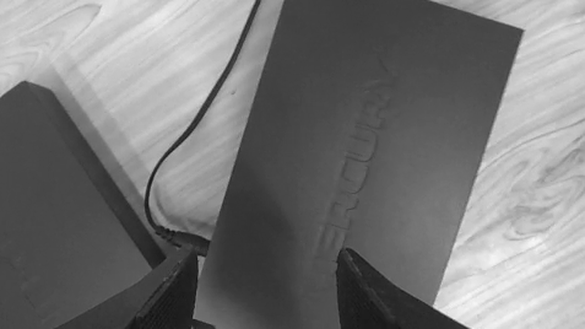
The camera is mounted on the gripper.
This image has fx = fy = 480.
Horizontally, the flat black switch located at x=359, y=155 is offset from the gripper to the right.
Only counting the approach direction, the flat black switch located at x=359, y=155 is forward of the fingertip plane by 6.2 centimetres.
